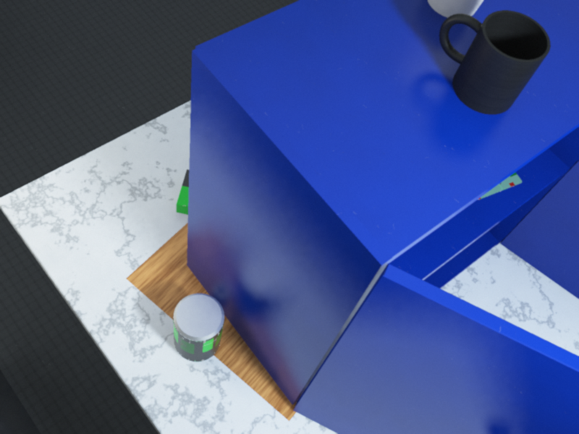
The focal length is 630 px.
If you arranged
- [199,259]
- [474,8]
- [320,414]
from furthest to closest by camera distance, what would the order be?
1. [199,259]
2. [320,414]
3. [474,8]

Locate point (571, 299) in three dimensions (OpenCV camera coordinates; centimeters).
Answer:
(51.8, 15.2, 116.4)

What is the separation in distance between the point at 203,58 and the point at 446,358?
384 millimetres

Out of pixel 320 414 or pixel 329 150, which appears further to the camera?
pixel 320 414

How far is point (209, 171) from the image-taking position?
0.776 metres

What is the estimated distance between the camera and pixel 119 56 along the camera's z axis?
2.154 m

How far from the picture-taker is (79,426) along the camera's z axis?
1.554 metres

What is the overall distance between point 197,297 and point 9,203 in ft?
1.323

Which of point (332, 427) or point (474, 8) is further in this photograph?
point (332, 427)

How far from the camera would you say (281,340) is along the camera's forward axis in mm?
876

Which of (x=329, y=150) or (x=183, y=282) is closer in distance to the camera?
(x=329, y=150)

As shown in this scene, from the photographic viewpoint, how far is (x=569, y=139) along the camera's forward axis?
3.107 feet

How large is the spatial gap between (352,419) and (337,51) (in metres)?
0.511

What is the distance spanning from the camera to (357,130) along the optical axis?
627mm

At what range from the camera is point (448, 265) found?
45.09 inches

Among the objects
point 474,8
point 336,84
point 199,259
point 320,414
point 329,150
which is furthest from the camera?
point 199,259

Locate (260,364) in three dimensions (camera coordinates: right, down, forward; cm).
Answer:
(-4.7, 23.7, 101.6)

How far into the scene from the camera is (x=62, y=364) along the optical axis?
1622 millimetres

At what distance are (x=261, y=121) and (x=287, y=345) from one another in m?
0.370

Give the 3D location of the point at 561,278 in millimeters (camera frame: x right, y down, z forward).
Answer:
(495, 111, 1155)

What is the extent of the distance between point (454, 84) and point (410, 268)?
0.890 ft

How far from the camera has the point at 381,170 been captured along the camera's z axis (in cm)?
60.7

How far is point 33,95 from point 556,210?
1631 mm
